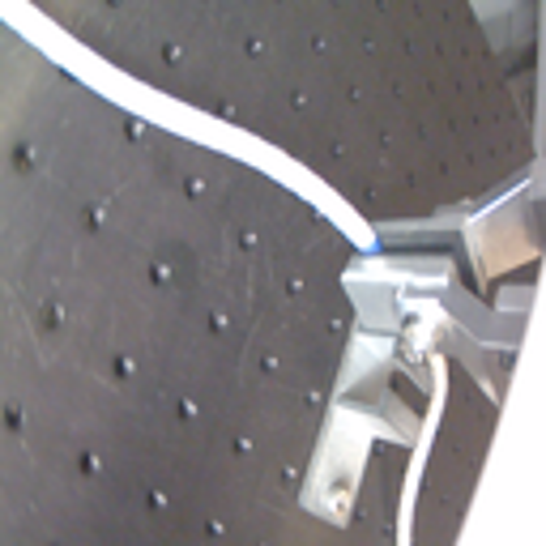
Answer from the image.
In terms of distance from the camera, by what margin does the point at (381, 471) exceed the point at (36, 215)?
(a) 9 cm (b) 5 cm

a

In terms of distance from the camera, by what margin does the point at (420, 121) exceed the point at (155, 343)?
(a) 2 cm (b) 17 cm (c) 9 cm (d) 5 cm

c

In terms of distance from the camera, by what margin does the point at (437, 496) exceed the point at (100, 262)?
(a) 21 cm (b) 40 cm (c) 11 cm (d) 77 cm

c

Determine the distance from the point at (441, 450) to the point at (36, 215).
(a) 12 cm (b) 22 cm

b

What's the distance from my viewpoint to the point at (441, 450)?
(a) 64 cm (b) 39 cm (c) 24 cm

c

